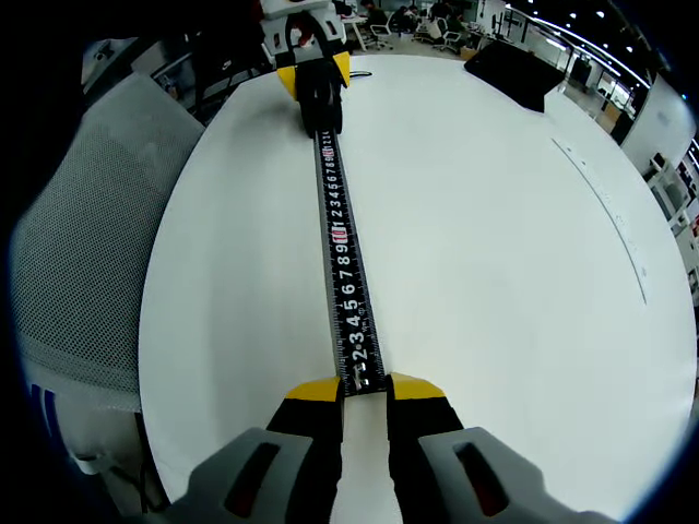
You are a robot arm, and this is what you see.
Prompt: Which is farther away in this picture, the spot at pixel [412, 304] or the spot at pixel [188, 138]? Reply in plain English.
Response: When the spot at pixel [412, 304] and the spot at pixel [188, 138] are compared by camera distance, the farther is the spot at pixel [188, 138].

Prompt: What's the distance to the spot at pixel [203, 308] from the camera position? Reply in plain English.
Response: By my estimate, the spot at pixel [203, 308] is 0.152 m from the camera.

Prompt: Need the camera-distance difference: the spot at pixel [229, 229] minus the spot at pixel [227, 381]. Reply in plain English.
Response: The difference in camera distance, the spot at pixel [229, 229] minus the spot at pixel [227, 381], is 0.054 m.

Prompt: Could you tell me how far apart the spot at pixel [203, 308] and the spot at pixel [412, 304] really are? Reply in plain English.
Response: The vector from the spot at pixel [203, 308] to the spot at pixel [412, 304] has a length of 0.157 m.

